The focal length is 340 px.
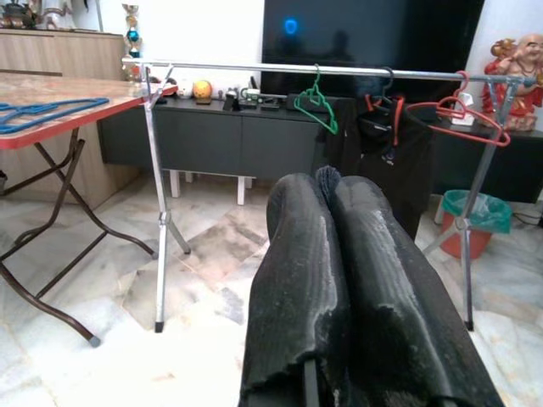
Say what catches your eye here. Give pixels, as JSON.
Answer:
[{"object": "rail", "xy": [338, 71]}]

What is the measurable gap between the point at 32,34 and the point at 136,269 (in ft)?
3.612

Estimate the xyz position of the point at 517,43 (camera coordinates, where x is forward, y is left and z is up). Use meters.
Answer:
(1.652, -1.210, 0.780)

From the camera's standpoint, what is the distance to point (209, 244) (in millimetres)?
1562

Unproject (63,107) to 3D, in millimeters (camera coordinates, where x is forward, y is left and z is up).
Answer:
(819, 505, 231)

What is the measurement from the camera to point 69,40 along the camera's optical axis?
1.507 meters

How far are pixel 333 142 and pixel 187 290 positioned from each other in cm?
76.3

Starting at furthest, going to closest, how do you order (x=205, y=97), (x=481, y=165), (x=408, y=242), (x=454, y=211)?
(x=205, y=97) → (x=454, y=211) → (x=481, y=165) → (x=408, y=242)

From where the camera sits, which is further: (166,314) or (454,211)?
(454,211)

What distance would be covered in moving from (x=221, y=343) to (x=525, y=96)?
1803 millimetres

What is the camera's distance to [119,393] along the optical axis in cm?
90.1

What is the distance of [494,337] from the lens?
1151 mm

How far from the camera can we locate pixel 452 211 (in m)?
1.512

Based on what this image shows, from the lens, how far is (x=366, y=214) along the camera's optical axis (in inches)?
2.89

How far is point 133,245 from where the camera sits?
151.6 centimetres

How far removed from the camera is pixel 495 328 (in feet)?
3.895

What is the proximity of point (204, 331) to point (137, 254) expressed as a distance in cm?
53.4

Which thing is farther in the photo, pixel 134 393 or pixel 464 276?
pixel 464 276
